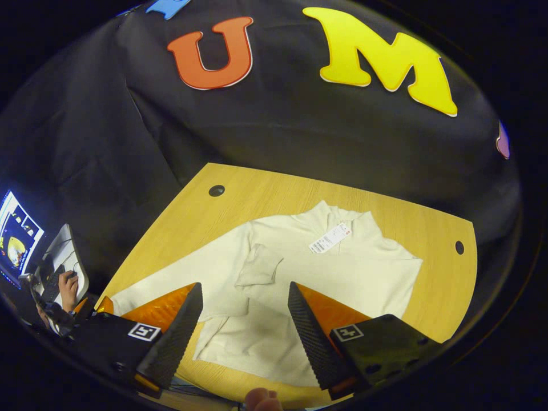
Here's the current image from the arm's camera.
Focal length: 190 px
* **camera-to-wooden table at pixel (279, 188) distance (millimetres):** 598
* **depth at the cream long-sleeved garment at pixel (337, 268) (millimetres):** 378
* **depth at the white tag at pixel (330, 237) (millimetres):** 441
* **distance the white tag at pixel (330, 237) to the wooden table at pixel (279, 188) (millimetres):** 251
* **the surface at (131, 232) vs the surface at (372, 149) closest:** surface at (372, 149)
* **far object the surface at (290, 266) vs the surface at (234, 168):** surface at (234, 168)
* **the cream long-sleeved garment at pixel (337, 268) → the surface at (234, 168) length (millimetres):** 548
